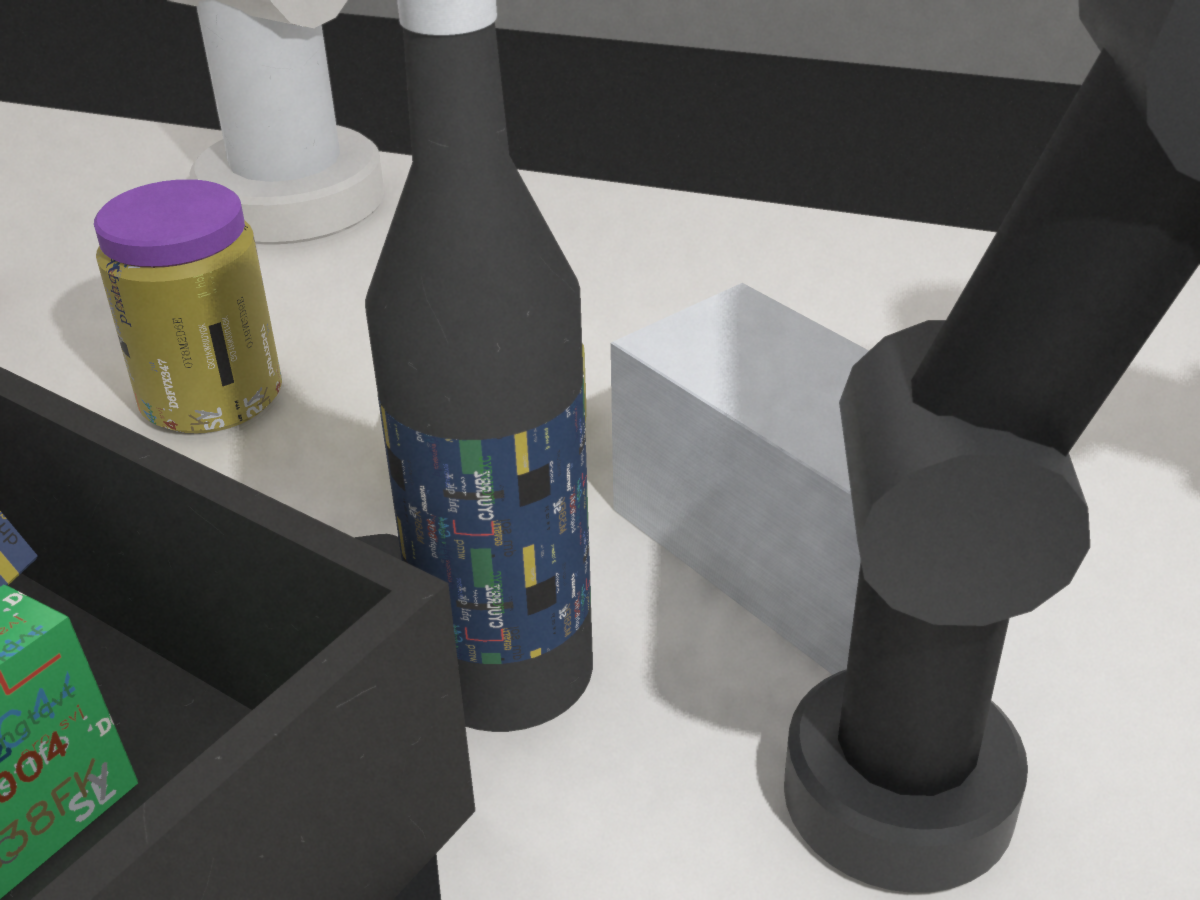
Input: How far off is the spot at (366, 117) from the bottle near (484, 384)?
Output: 272.9 centimeters
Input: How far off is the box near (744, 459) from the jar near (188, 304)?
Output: 30.1 centimeters
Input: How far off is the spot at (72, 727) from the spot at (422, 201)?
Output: 23.6 centimeters
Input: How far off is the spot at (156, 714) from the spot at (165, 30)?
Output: 335.0 centimeters
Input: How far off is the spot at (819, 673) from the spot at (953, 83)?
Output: 281.5 centimeters
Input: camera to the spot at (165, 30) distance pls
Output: 352.5 centimeters
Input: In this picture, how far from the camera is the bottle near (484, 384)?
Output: 44.8 centimeters
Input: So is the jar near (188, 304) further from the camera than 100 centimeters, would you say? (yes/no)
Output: No
